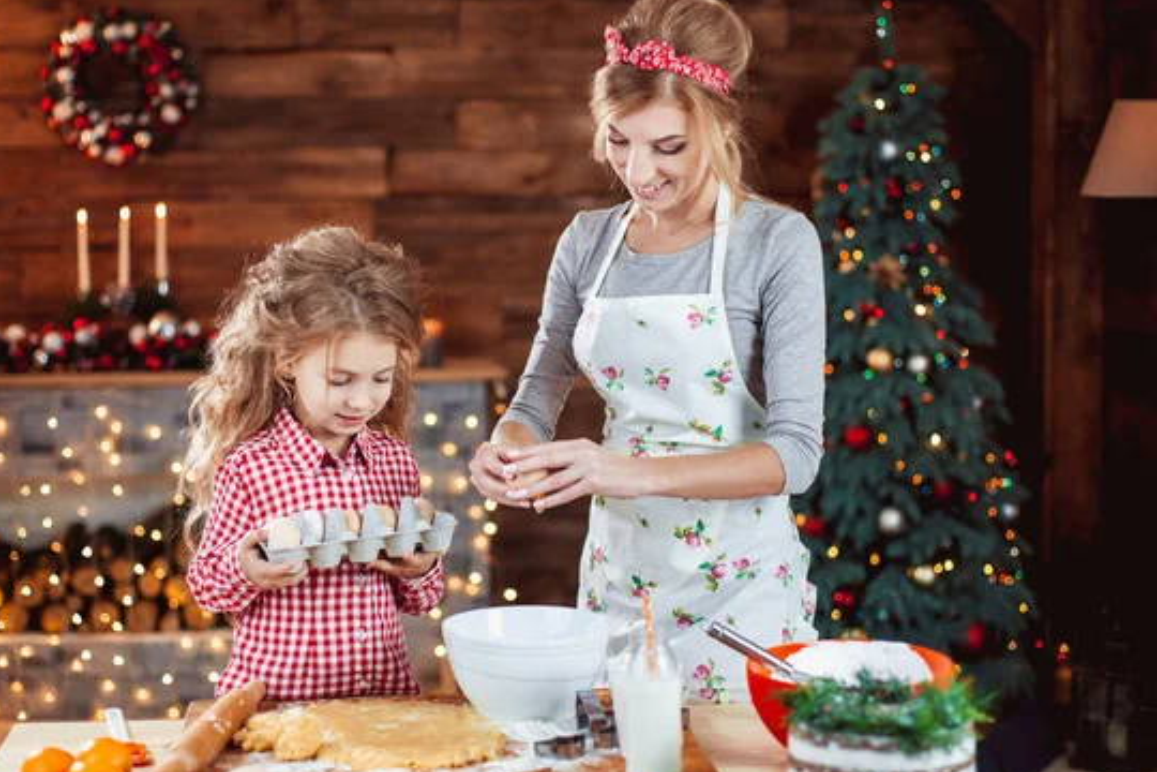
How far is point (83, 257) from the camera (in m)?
4.691
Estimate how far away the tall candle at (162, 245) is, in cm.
467.6
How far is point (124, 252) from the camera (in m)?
4.641
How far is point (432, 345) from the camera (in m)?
4.672
